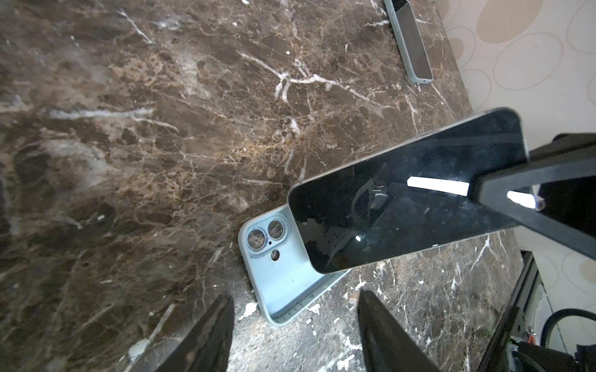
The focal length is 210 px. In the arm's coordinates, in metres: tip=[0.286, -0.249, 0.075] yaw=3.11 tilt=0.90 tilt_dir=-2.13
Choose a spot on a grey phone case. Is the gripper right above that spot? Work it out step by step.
Grey phone case: pixel (288, 285)
Spot straight below the gripper: (243, 286)
Gap right in the picture ≈ 0.037 m
Gap up in the picture ≈ -0.003 m
Picture right, in the arm's axes = (cos(yaw), sin(yaw)) = (cos(3.11), sin(3.11)) = (-1.000, 0.032)
Picture up, in the arm's axes = (-sin(yaw), cos(yaw)) = (-0.032, -1.000)
Move = gap right × picture right + gap up × picture up = 0.037 × (-1.000, 0.032) + (-0.003) × (-0.032, -1.000) = (-0.037, 0.004) m
Goal = tip + move = (0.286, -0.249) + (-0.037, 0.004) = (0.249, -0.245) m
Length of the move = √((-0.037)² + 0.004²) = 0.037 m
Lined up (within 0.02 m)? 0.037 ≥ 0.02, so no
